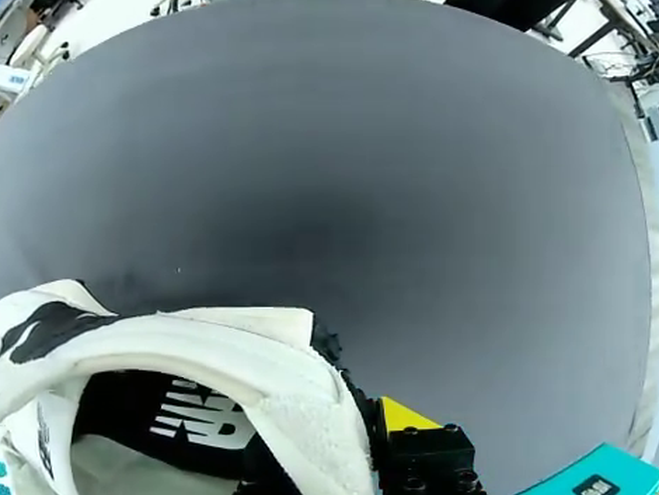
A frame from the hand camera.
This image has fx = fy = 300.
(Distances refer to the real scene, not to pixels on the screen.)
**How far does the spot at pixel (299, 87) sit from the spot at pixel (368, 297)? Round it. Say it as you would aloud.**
twenty-one centimetres

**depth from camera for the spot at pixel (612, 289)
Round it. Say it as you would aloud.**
twenty-five centimetres

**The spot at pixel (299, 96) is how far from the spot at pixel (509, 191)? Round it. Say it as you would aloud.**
twenty-three centimetres

